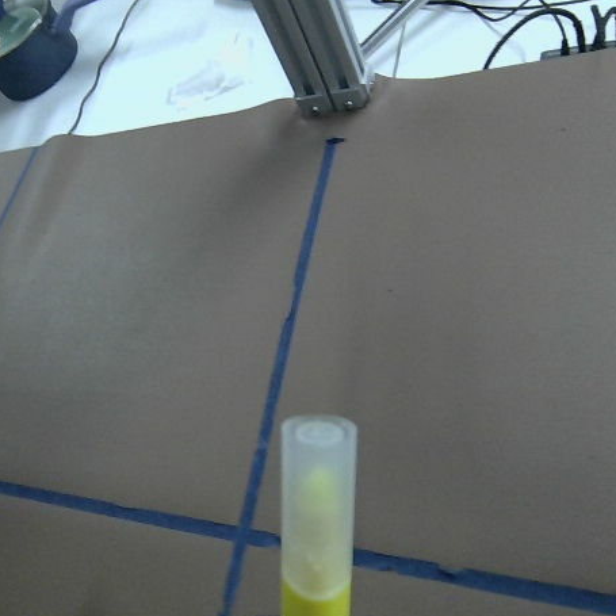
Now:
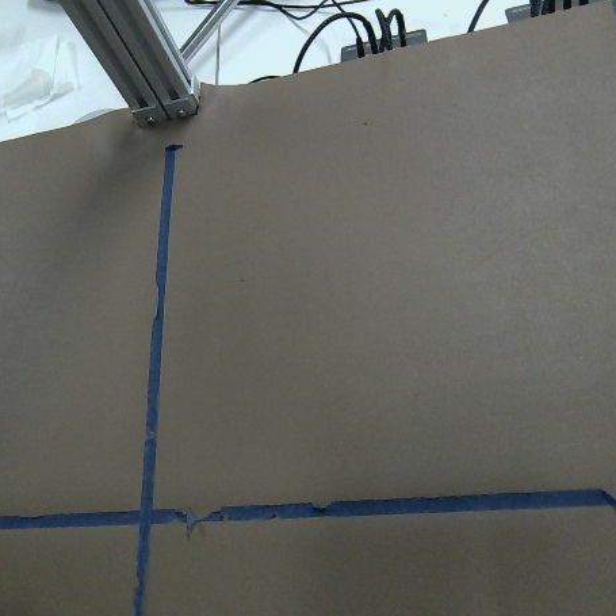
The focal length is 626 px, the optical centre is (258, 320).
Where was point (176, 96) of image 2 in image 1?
[346, 86]
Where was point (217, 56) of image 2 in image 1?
[397, 55]
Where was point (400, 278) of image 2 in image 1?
[587, 312]
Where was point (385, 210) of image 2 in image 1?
[577, 230]
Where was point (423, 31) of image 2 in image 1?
out of view
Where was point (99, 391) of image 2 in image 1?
[216, 388]
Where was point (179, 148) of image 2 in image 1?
[341, 141]
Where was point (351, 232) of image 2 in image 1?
[530, 250]
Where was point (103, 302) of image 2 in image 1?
[236, 294]
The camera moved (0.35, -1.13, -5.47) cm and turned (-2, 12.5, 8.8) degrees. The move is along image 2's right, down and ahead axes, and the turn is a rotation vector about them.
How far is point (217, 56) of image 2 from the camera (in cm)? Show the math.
Match in image 1: (397, 55)
Lens distortion: small
With the camera's turn undone = (397, 55) rotated by (2, -12.5, -8.8) degrees = (216, 26)
Shift in y = 26 - 56 = -30 px
Pixels from centre = 26 - 320 = -294 px
Depth = (focal length * move down - pixels from centre * move ahead) / shift = (626 * (-1.13) - (-294) * (-5.47)) / (-30) = (-707.38 - 1608.18) / (-30) = -2315.56 / (-30) = 77.2 cm
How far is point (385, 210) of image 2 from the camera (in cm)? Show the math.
Match in image 1: (577, 230)
Lens distortion: small
With the camera's turn undone = (577, 230) rotated by (2, -12.5, -8.8) degrees = (405, 181)
Shift in y = 181 - 210 = -29 px
Pixels from centre = 181 - 320 = -139 px
Depth = (focal length * move down - pixels from centre * move ahead) / shift = (626 * (-1.13) - (-139) * (-5.47)) / (-29) = (-707.38 - 760.33) / (-29) = -1467.71 / (-29) = 50.6 cm
